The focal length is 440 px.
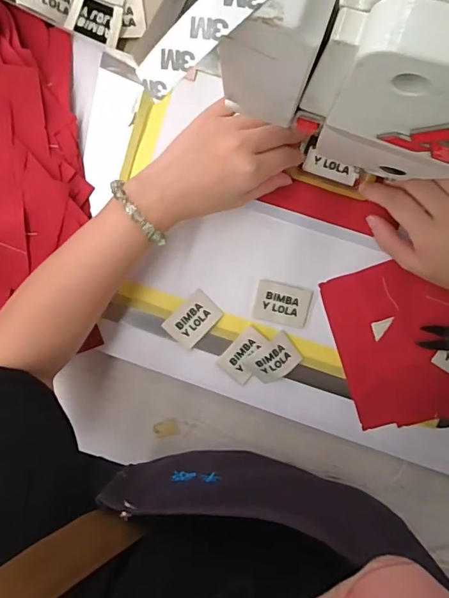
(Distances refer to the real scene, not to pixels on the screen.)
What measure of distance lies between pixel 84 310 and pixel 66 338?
27 mm

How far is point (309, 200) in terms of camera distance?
39.5cm

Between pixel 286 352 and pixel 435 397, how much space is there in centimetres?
14.9

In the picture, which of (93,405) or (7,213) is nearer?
(7,213)

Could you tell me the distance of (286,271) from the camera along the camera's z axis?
408 mm

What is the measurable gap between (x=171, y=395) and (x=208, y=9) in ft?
1.185

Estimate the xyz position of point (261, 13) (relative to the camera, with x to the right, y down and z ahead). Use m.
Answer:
(0.013, -0.100, 0.156)

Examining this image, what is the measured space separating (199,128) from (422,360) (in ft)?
0.945

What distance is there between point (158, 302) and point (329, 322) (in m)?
0.164

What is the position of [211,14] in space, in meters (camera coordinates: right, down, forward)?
(-0.005, -0.101, 0.157)

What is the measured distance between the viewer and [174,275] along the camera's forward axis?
16.24 inches

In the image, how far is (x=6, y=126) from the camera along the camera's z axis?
14.67 inches

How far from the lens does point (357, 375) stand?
423 mm

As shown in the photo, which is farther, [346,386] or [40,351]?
[346,386]

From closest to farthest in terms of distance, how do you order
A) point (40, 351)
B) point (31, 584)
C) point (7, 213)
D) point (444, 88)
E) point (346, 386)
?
point (444, 88) < point (31, 584) < point (40, 351) < point (7, 213) < point (346, 386)

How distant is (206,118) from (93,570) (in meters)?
0.307

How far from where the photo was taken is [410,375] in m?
0.417

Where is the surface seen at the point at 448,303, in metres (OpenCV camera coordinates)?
(0.204, 0.004, 0.405)

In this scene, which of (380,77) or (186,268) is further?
(186,268)

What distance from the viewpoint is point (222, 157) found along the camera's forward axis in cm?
33.1

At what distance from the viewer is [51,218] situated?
15.46 inches

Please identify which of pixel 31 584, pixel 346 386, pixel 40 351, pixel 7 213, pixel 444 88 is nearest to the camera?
pixel 444 88

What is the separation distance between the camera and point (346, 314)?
0.417m
